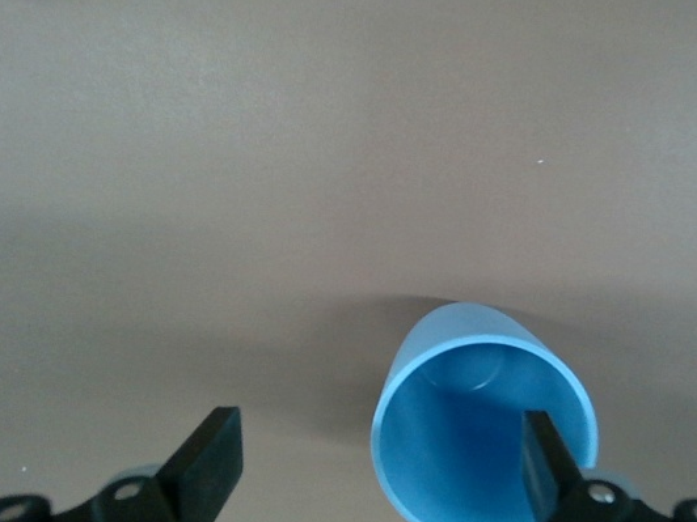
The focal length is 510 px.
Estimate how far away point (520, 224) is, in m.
0.271
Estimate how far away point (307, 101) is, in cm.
26.4
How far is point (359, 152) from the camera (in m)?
0.267
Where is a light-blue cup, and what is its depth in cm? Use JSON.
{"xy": [470, 369], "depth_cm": 27.9}
